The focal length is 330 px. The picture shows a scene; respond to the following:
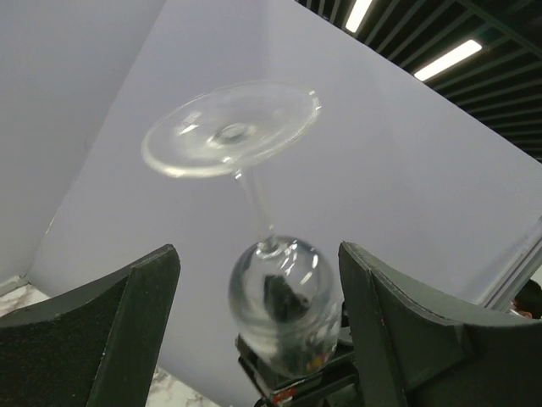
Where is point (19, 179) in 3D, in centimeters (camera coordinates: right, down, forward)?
(-52.2, -5.9, 67.4)

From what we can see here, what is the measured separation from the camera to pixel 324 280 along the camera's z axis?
17.2cm

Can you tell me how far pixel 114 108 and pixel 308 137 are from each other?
18.70 inches

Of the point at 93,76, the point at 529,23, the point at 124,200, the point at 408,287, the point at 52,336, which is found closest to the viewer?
the point at 52,336

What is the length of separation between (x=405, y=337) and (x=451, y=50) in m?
3.122

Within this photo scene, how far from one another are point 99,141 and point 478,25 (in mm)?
2503

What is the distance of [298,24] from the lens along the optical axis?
705 mm

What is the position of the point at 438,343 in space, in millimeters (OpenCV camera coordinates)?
(31, 26, 62)

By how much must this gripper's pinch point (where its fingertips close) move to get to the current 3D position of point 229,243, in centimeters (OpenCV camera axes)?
(-10.6, 7.1, 68.5)

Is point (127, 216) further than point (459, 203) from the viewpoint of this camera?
Yes

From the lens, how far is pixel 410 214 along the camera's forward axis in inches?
29.75

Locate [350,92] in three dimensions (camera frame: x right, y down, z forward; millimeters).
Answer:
(165, -250, 719)

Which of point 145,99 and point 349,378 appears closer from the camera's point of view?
point 349,378

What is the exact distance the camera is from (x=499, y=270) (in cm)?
76.2

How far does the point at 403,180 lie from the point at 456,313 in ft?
2.376

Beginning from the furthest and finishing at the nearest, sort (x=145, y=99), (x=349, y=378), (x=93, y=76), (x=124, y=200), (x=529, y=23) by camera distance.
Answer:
(x=529, y=23)
(x=124, y=200)
(x=145, y=99)
(x=93, y=76)
(x=349, y=378)

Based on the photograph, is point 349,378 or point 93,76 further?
point 93,76

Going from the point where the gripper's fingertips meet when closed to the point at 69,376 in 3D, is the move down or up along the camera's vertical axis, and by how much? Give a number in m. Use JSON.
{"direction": "down", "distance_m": 0.017}

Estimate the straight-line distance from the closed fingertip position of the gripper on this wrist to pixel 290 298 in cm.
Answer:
3.4

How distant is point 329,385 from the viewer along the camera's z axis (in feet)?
0.871

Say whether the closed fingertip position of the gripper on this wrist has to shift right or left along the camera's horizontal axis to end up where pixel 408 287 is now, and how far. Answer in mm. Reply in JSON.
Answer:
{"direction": "right", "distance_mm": 44}

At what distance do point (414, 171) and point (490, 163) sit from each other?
16.3 centimetres

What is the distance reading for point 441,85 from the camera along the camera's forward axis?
3.137 metres

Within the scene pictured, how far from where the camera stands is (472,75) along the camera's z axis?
9.003 ft

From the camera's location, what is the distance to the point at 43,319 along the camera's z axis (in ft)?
0.222

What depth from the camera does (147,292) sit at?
11.1 centimetres

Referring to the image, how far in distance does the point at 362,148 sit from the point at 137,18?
56.3cm
